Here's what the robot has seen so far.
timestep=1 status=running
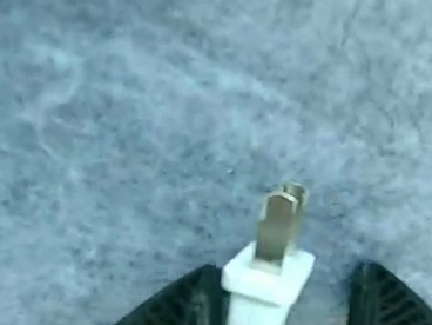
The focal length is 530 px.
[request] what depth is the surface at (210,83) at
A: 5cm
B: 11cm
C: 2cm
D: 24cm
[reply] B
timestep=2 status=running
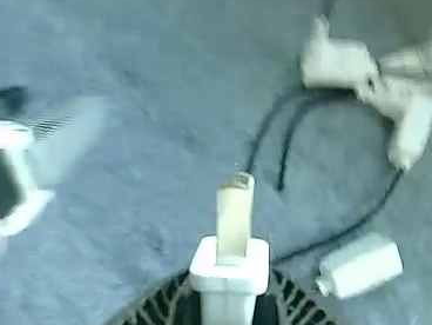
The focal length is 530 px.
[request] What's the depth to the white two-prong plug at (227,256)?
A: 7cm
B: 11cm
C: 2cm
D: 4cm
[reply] B
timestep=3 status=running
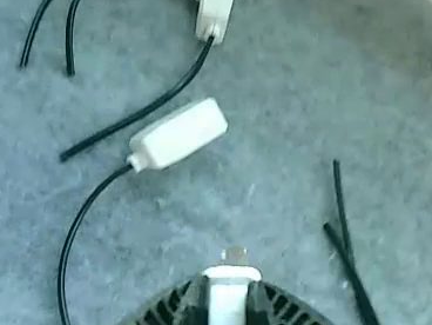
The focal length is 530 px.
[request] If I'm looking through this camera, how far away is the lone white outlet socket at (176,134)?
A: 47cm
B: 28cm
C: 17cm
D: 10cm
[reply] B
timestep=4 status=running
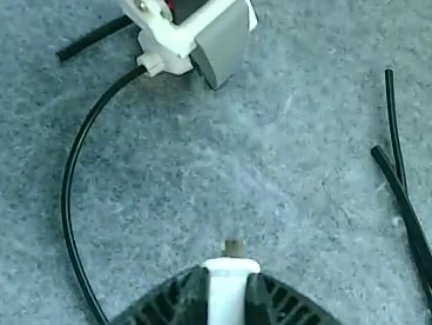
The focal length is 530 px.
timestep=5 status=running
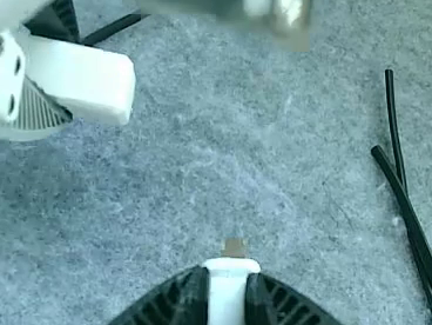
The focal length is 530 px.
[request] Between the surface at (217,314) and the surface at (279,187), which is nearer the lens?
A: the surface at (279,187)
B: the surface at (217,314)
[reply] B
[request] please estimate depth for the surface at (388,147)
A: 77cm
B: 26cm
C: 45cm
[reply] B
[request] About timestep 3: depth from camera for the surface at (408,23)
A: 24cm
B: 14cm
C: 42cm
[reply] C
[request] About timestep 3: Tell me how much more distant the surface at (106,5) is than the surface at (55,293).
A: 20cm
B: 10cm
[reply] B
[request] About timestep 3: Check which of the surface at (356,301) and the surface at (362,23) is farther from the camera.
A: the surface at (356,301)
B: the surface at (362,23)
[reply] B
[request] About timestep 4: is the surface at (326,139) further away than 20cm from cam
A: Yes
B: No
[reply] A
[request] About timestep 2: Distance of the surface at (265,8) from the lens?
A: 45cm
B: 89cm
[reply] A
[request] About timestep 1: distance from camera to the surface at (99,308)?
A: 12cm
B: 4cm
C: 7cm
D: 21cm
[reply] A
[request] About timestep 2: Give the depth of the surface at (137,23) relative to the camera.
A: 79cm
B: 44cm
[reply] B
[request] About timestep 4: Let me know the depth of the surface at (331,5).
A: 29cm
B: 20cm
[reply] A
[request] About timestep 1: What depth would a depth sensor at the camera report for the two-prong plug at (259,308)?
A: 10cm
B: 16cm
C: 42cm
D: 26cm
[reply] A
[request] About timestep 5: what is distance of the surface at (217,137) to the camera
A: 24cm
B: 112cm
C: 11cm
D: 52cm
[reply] A
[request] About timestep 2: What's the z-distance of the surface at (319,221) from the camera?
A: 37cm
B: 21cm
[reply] A
